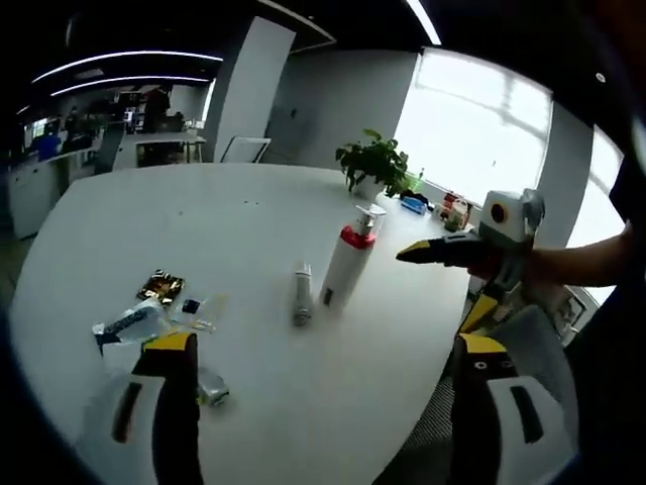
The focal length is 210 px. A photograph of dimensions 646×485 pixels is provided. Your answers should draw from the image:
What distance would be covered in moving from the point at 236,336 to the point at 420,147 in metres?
2.623

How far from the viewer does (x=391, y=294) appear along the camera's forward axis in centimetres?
39.1

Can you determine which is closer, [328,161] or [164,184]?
[164,184]

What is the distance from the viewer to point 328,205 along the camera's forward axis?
757 millimetres

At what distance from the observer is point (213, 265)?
323mm

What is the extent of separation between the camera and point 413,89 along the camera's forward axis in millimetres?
2012

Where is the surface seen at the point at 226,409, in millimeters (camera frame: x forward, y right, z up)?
(142, -98, -164)

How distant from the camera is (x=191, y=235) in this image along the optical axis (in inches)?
14.53

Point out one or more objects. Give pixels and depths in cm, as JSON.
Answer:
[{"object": "gold sachet", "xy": [162, 286], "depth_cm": 23.8}, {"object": "pump bottle", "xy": [346, 267], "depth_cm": 26.7}, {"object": "small silver tube", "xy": [302, 294], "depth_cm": 28.7}, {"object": "white counter", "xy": [151, 222], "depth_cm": 35.9}]

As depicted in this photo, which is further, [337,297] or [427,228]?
[427,228]

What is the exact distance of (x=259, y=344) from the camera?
228 mm

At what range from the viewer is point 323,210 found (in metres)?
0.694

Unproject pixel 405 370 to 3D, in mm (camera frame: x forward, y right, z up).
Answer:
(240, 108, -176)

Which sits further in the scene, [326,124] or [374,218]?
[326,124]

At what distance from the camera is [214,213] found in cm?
47.5

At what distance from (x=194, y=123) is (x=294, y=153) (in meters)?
3.096

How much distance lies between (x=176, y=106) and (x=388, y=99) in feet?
16.856

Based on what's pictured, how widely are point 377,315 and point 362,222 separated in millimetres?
168
